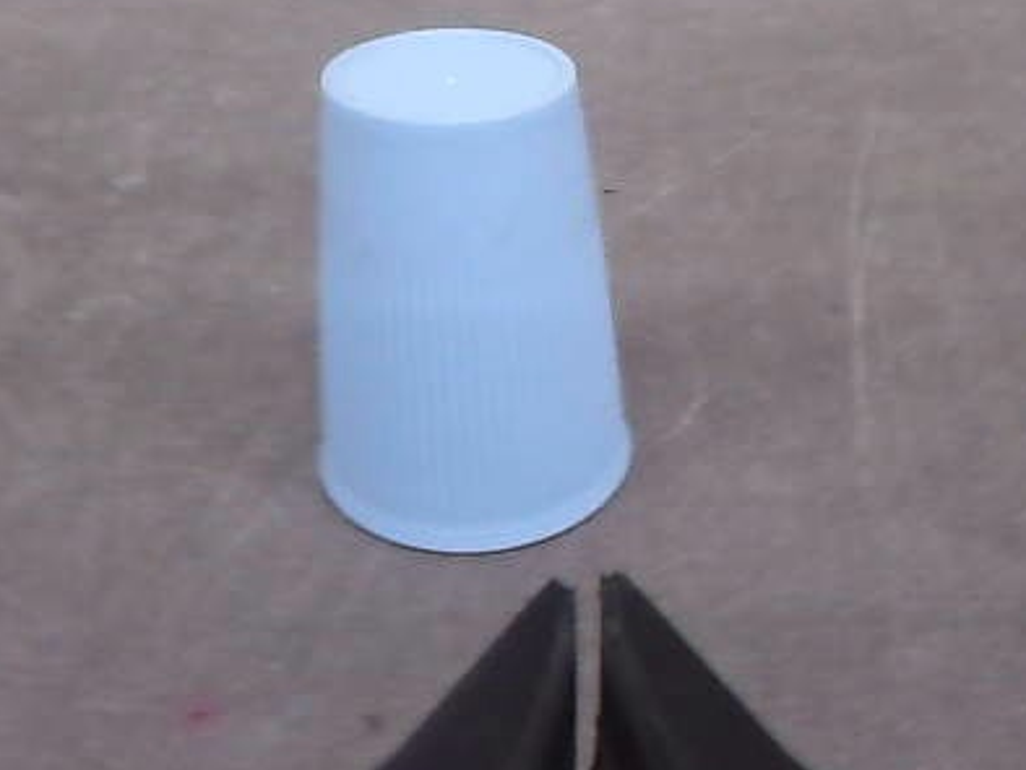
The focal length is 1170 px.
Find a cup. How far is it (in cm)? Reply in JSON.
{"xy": [472, 420], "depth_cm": 27.1}
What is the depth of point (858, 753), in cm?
23.9
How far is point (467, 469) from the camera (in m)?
0.28
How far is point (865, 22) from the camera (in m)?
0.61
